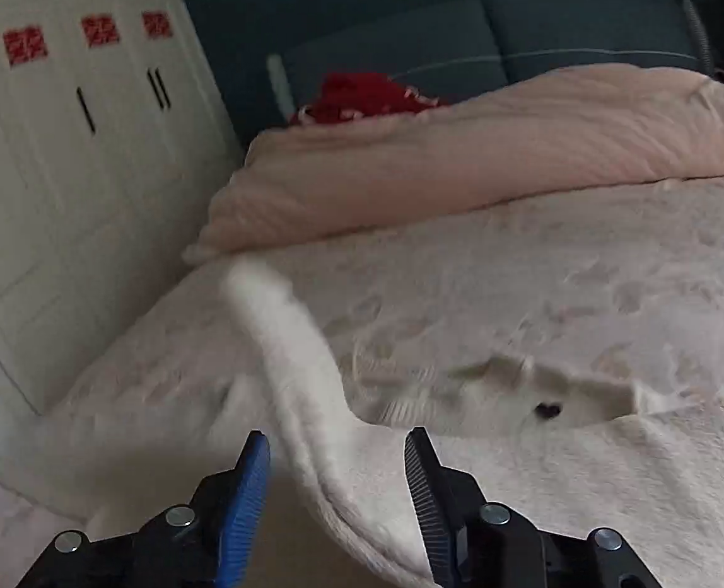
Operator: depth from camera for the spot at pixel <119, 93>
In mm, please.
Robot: It's about 1304 millimetres away.
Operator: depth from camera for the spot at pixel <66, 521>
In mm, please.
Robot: It's about 265 millimetres away.
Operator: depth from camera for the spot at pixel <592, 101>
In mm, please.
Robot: It's about 692 millimetres away.
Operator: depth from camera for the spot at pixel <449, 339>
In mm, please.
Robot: It's about 366 millimetres away.
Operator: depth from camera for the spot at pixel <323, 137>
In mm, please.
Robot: It's about 992 millimetres away.
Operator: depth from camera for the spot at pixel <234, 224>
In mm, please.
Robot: It's about 871 millimetres away.
